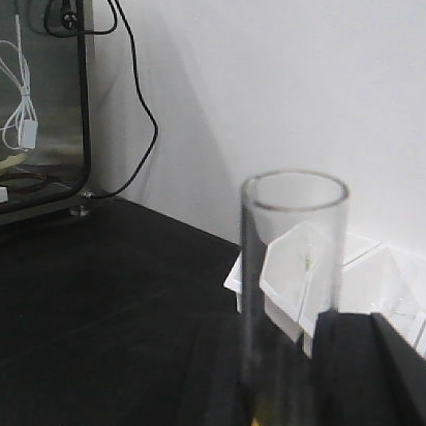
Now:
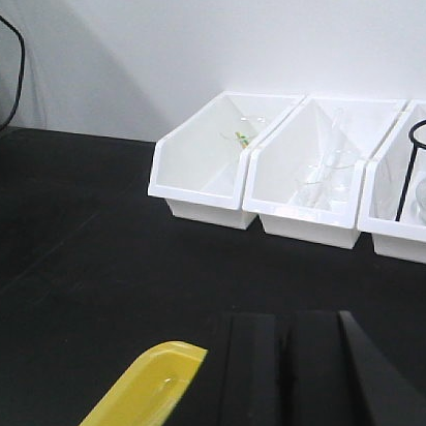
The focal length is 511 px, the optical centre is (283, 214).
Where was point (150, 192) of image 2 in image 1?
[226, 284]
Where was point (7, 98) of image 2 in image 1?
[124, 173]
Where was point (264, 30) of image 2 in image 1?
[361, 180]
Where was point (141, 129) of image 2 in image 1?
[227, 230]
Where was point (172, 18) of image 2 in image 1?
[287, 149]
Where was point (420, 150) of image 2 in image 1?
out of view
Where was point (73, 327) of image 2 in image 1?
[129, 382]
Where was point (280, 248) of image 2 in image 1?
hidden
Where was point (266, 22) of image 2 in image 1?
[365, 174]
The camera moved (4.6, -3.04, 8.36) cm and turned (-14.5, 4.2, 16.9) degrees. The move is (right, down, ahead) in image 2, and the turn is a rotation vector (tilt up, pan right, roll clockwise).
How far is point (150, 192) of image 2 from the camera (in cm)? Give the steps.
Match in image 1: (226, 284)
Lens distortion: small
Corrected for the turn = (226, 284) rotated by (14.5, -4.2, -16.9) degrees = (192, 175)
Disparity in x = 192 - 150 = 42 px
Pixels from centre = 192 - 283 = -91 px
Depth = (focal length * move right - pixels from centre * move ahead) / disparity = (511 * 4.6 - (-91) * 8.36) / 42 = (2350.6 - (-760.76)) / 42 = 3111.36 / 42 = 74.1 cm
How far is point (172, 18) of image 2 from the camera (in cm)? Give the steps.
Match in image 1: (287, 149)
Lens distortion: small
Corrected for the turn = (287, 149) rotated by (14.5, -4.2, -16.9) degrees = (208, 19)
Disparity in x = 208 - 172 = 36 px
Pixels from centre = 208 - 283 = -75 px
Depth = (focal length * move right - pixels from centre * move ahead) / disparity = (511 * 4.6 - (-75) * 8.36) / 36 = (2350.6 - (-627)) / 36 = 2977.6 / 36 = 82.7 cm
